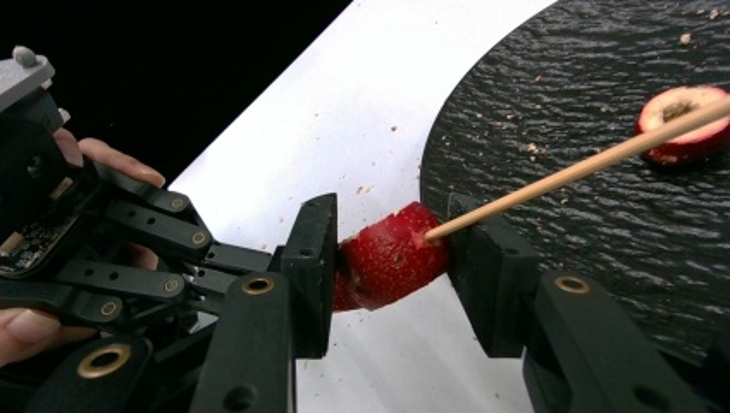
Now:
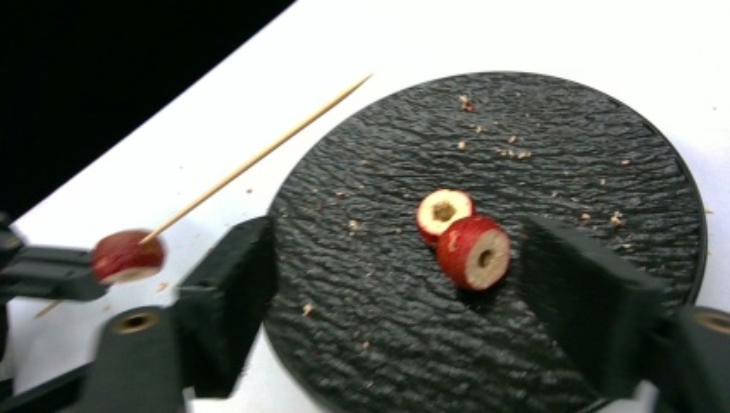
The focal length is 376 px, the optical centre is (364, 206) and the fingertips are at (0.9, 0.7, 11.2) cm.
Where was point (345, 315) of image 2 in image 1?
[539, 246]
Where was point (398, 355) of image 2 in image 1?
[628, 290]
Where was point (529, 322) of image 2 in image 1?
out of view
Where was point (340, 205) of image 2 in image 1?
[512, 129]
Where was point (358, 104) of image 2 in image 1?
[521, 14]
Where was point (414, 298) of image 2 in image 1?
[635, 226]
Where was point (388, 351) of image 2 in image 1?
[612, 287]
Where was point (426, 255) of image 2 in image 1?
[646, 175]
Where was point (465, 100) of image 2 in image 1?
out of view
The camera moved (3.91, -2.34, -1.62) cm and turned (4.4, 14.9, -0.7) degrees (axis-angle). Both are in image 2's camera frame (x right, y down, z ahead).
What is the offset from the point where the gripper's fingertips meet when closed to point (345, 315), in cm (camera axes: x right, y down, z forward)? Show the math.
Match in image 1: (539, 246)
Lens distortion: small
Corrected for the turn = (539, 246) rotated by (-4.4, -14.9, 0.7) degrees = (431, 273)
Disparity in x = 431 - 345 = 86 px
Pixels from centre = 431 - 364 = 67 px
Depth = (focal length · move right - pixels from centre · move ahead) / disparity = (376 · 3.91 - 67 · (-1.62)) / 86 = (1470.16 - (-108.54)) / 86 = 1578.7 / 86 = 18.4 cm
Right of the camera = (x - centre x) · depth / focal length = (345 - 364) · 18.4 / 376 = -0.9 cm
Down from the camera = (y - centre y) · depth / focal length = (315 - 206) · 18.4 / 376 = 5.3 cm
Offset = (right, down, depth) - fingertips = (-0.9, 5.3, 18.4) - (0.9, 0.7, 11.2) = (-1.8, 4.6, 7.2) cm
Would closing now pinch that exact spot? no
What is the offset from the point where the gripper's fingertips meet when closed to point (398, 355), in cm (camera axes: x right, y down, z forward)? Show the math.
Match in image 1: (628, 290)
Lens distortion: small
Corrected for the turn = (628, 290) rotated by (-4.4, -14.9, 0.7) degrees = (504, 310)
Disparity in x = 504 - 398 = 106 px
Pixels from centre = 504 - 364 = 140 px
Depth = (focal length · move right - pixels from centre · move ahead) / disparity = (376 · 3.91 - 140 · (-1.62)) / 106 = (1470.16 - (-226.8)) / 106 = 1696.96 / 106 = 16.0 cm
Right of the camera = (x - centre x) · depth / focal length = (398 - 364) · 16.0 / 376 = 1.4 cm
Down from the camera = (y - centre y) · depth / focal length = (355 - 206) · 16.0 / 376 = 6.3 cm
Offset = (right, down, depth) - fingertips = (1.4, 6.3, 16.0) - (0.9, 0.7, 11.2) = (0.5, 5.6, 4.8) cm
Would closing now pinch that exact spot? no
